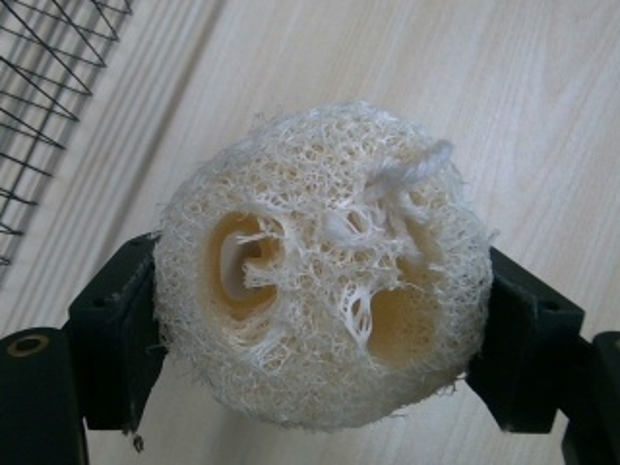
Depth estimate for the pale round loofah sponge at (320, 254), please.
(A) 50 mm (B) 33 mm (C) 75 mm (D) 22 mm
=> C
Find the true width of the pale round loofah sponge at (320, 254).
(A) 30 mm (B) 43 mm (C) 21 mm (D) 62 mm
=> D
